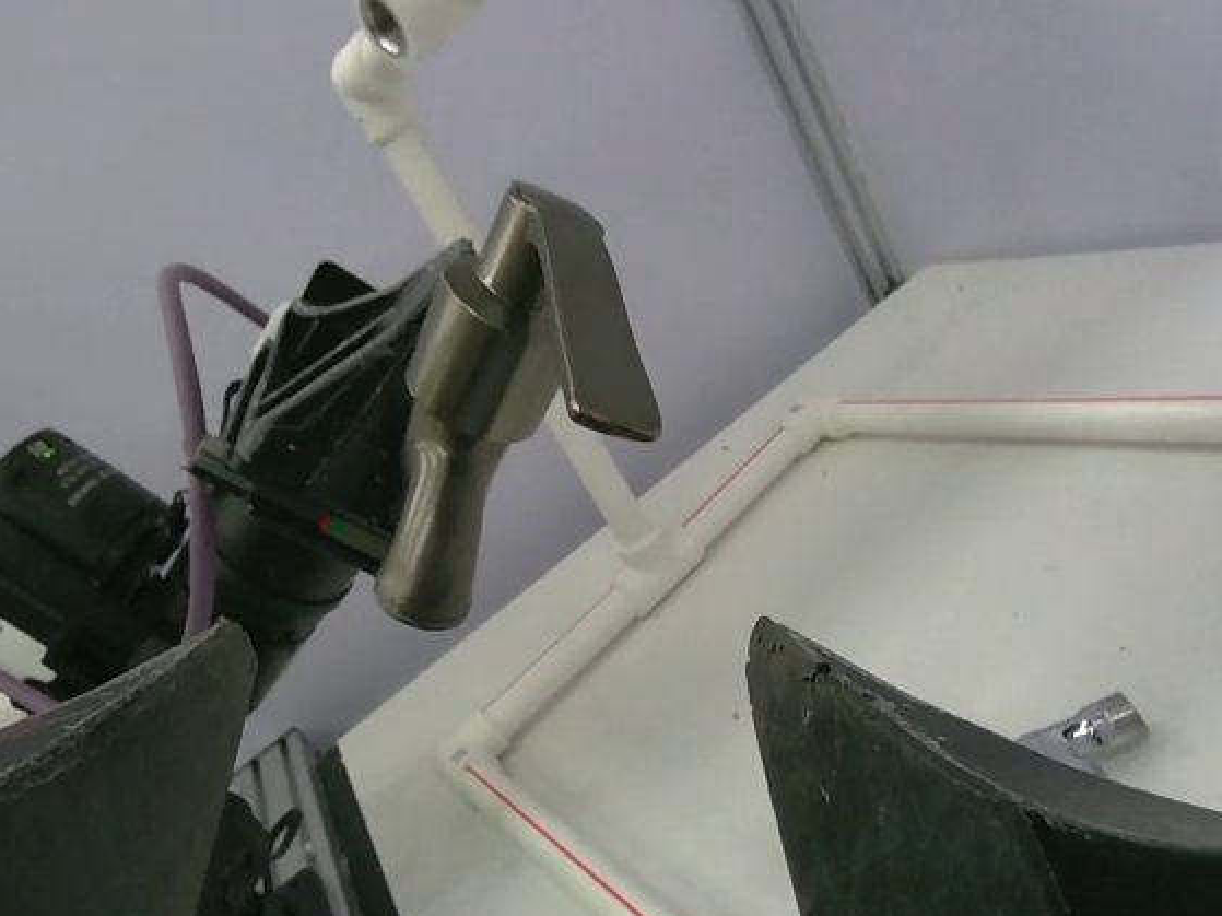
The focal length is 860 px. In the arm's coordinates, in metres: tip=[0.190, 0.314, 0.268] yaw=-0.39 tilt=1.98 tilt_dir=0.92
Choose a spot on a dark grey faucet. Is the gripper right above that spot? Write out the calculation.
Dark grey faucet: at (530, 318)
Spot straight below the gripper: below the picture
Gap right in the picture ≈ 0.031 m
Gap up in the picture ≈ 0.026 m
Picture right, in the arm's axes = (cos(yaw), sin(yaw)) = (cos(-0.39), sin(-0.39)) = (0.925, -0.380)
Picture up, in the arm's axes = (-sin(yaw), cos(yaw)) = (0.380, 0.925)
Move = gap right × picture right + gap up × picture up = 0.031 × (0.925, -0.380) + 0.026 × (0.380, 0.925) = (0.039, 0.012) m
Goal = tip + move = (0.190, 0.314) + (0.039, 0.012) = (0.229, 0.326) m
Length of the move = √(0.039² + 0.012²) = 0.041 m
Lined up (within 0.02 m)? 0.041 ≥ 0.02, so no
